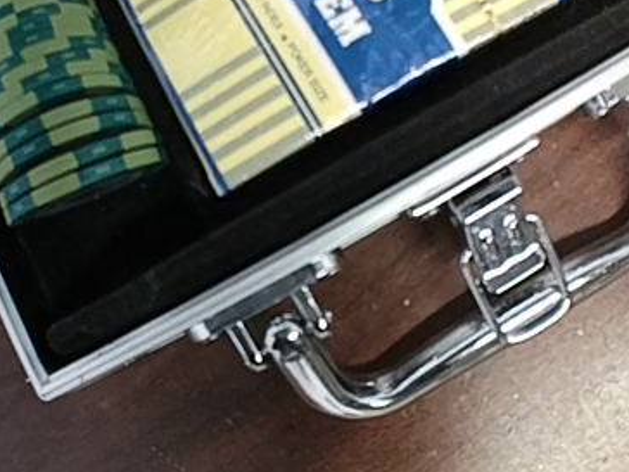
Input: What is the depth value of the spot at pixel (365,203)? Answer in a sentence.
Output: It's roughly 10.8 cm from the lens.
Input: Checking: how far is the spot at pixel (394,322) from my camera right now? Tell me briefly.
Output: 13.9 cm, roughly.
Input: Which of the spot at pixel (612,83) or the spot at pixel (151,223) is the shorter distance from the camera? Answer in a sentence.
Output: The spot at pixel (612,83) is closer to the camera.
